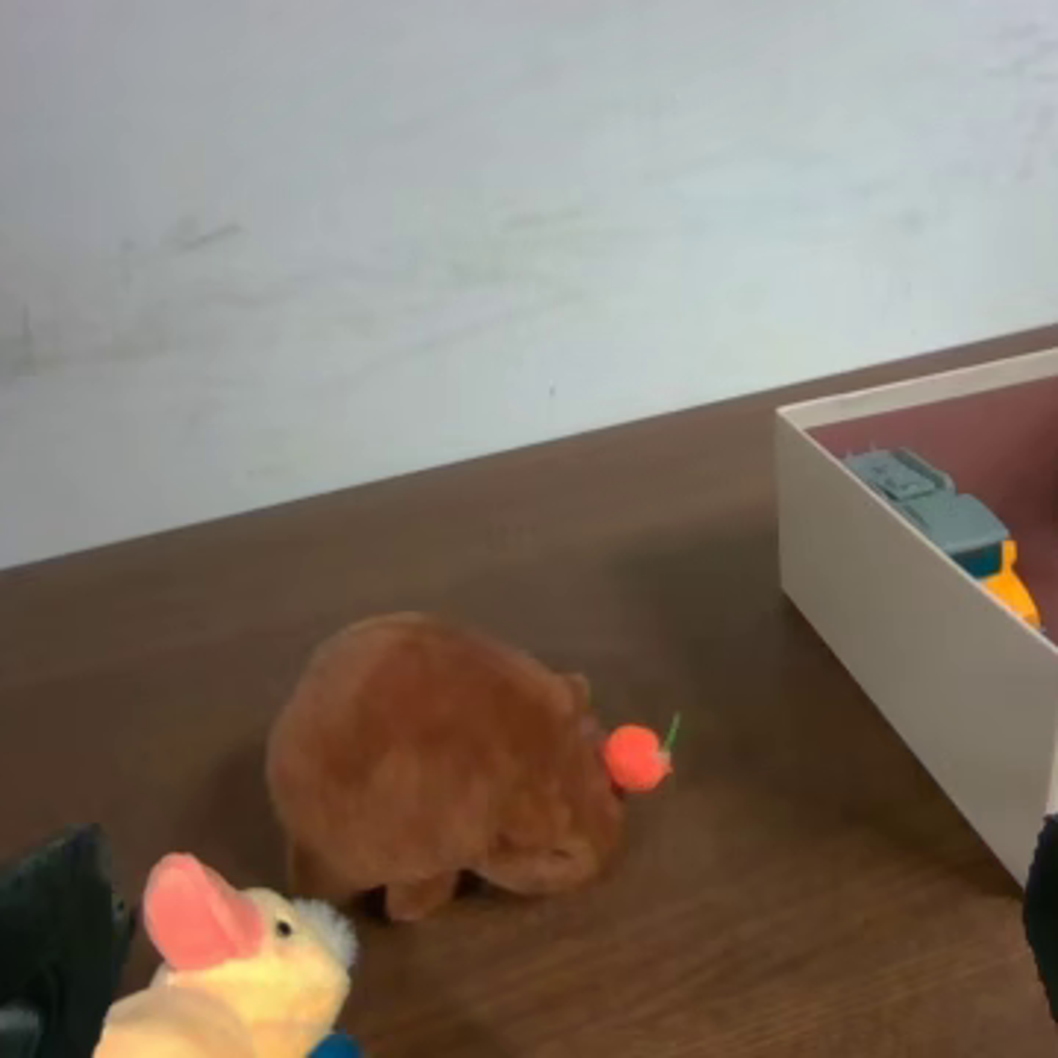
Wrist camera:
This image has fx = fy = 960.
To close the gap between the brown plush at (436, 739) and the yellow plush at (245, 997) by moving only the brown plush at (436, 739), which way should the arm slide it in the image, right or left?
Left
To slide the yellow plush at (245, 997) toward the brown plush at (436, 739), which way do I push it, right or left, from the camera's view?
Right
